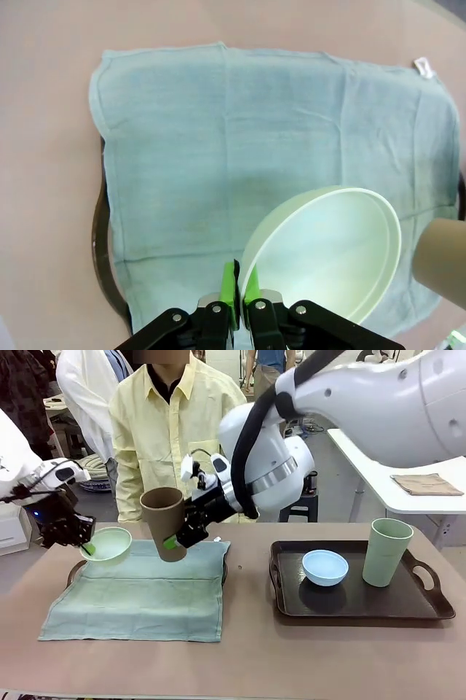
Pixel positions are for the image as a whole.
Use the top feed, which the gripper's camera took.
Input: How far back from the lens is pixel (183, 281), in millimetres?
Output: 213 millimetres.
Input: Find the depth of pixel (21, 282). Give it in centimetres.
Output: 17.6 centimetres.
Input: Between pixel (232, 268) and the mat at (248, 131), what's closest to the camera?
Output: Pixel (232, 268).
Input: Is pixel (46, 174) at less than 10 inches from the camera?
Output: Yes.
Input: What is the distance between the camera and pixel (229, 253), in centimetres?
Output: 22.0 centimetres.
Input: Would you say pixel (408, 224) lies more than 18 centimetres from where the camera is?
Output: Yes.
